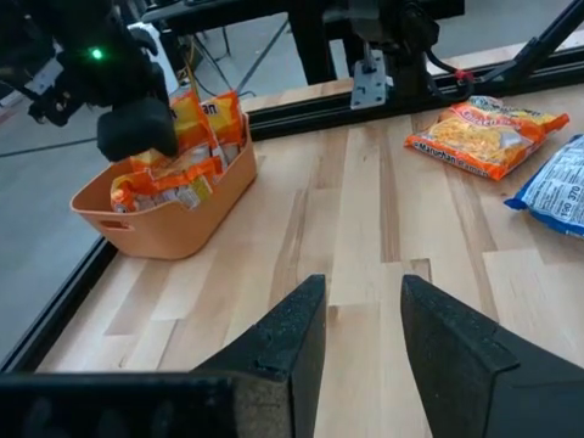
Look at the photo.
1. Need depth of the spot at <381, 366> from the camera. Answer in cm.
27.3 centimeters
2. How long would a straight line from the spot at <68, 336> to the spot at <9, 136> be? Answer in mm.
4937 millimeters
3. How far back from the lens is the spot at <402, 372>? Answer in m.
0.265 meters
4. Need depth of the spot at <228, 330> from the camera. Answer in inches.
13.5 inches
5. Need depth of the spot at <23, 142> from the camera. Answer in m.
4.059 meters
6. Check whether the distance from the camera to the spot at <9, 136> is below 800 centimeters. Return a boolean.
true
